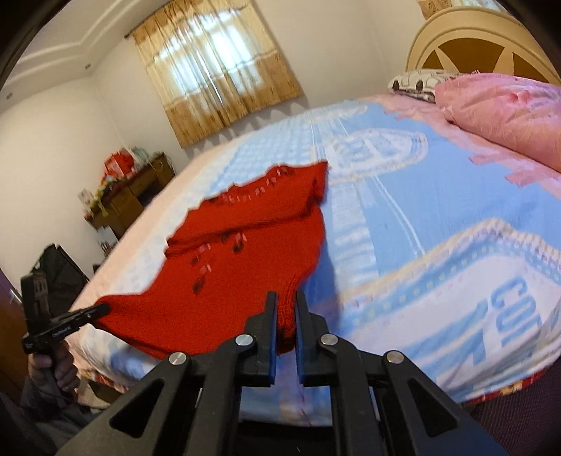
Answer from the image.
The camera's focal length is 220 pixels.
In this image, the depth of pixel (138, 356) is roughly 23.8 cm.
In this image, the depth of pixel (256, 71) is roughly 169.1 cm.
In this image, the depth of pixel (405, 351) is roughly 12.7 cm.
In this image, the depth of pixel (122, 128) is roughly 206.1 cm.
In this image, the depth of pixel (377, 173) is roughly 38.6 cm.
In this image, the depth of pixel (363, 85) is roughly 170.8 cm.
